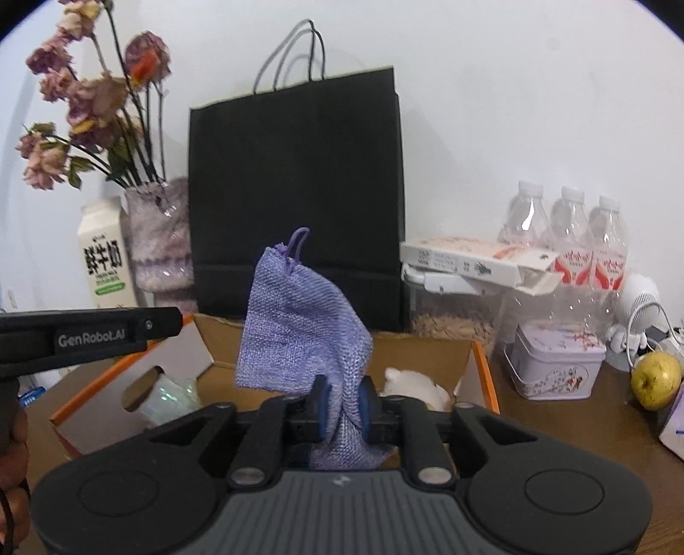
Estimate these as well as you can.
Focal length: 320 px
Query: Please report how much more distance separates the camera from the spot at 148,197 than from the spot at 122,407. A rough figure will do. Reply in plain English.
Result: Roughly 0.09 m farther from the camera.
Query: Along the viewing direction, how far away is the tin seen at 555,363? A rough figure will do. Reply in plain English.
Result: Roughly 0.27 m.
Query: how far the spot at 291,114 from the spot at 148,197
A rough figure will do. Reply in plain English.
Result: The distance is about 0.21 m.
Query: The spot at 322,408 closer than 0.22 m to the lens?
Result: Yes
